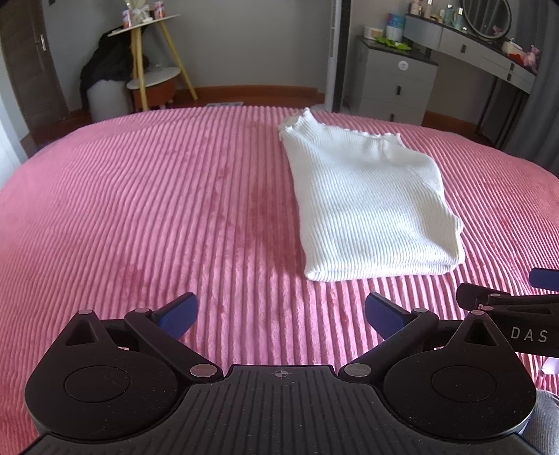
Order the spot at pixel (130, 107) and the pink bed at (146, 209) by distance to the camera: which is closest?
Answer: the pink bed at (146, 209)
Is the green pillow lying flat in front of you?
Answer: The pillow lying in front of me is white, not green.
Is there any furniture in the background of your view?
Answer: Yes, there is furniture, including a cabinet, behind the bed.
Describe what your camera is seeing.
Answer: A white pillow lies on a pink striped bedspread in front of my black gripper, with a stool, a small cabinet and a dressing table in the background.
